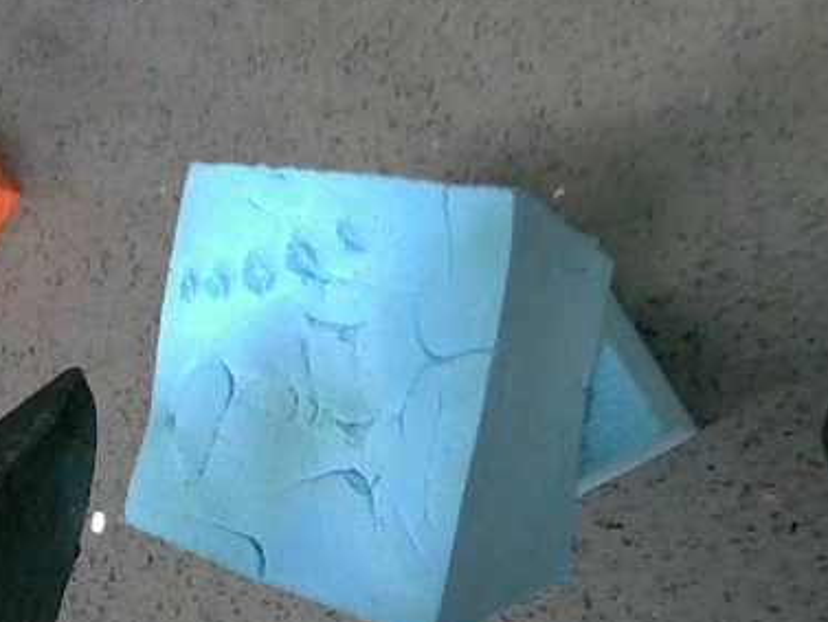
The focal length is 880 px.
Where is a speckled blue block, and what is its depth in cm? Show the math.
Location: (378, 343)
Edge pixels: (334, 606), (412, 182)
Apparent size = √((412 - 334)² + (606 - 182)²) = 431 px
Actual size ≈ 6.0 cm
Depth = focal length · actual size / apparent size = 880 · 6.0 / 431 = 12.3 cm
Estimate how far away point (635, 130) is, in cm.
24.2
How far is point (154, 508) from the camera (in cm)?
13.4
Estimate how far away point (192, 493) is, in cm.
13.1
